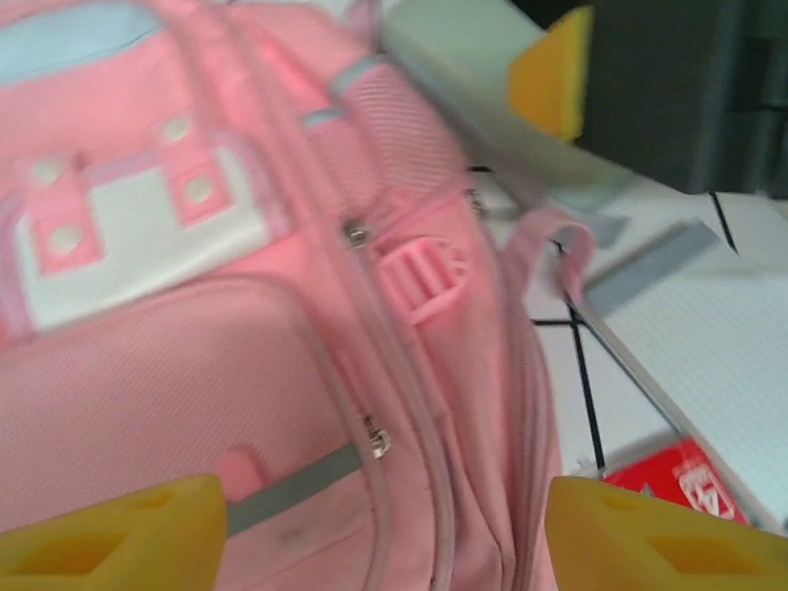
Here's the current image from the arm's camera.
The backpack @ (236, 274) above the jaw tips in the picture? yes
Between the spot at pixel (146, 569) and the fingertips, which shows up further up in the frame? the fingertips
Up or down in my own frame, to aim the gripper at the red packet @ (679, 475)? down
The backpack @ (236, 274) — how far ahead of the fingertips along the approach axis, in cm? 13.2 cm
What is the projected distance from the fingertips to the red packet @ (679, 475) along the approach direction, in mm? 105 mm
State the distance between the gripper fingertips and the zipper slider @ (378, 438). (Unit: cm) 9.9 cm
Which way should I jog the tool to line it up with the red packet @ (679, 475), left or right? right
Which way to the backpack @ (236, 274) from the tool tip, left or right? left
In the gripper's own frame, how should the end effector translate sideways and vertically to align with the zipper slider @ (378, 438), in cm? 0.2 cm left / 5.5 cm down
